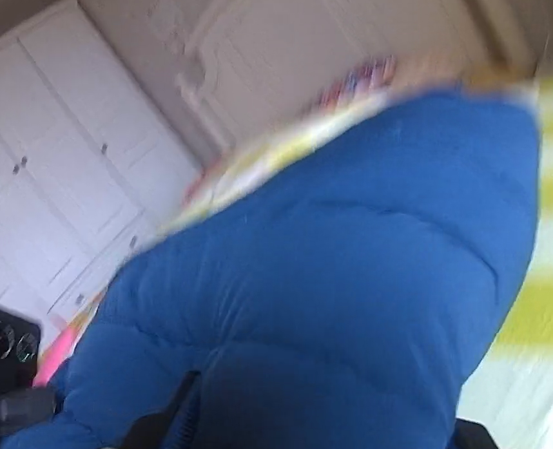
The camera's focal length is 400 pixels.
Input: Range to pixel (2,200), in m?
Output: The depth is 1.738 m.
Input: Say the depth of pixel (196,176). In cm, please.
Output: Pixel (196,176) sits about 248.6 cm away.
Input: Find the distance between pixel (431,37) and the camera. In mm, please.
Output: Roughly 1084 mm from the viewpoint.
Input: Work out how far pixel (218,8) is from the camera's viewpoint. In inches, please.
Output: About 59.2 in from the camera.
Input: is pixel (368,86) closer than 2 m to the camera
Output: yes
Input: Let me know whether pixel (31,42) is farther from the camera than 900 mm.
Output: yes
